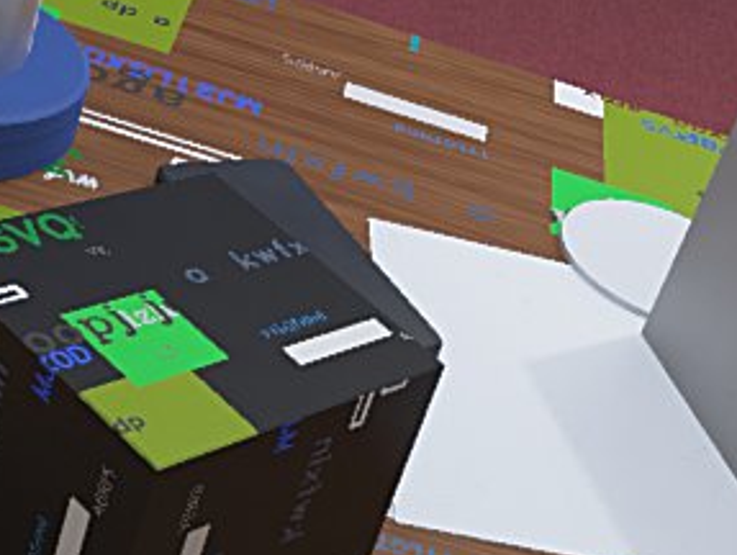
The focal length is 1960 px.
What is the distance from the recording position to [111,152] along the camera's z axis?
86.4 cm

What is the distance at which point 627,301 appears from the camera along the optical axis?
879mm

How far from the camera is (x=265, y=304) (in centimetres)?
63.7

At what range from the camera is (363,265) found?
0.83m

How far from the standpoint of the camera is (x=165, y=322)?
2.010 ft

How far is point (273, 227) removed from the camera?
0.68m
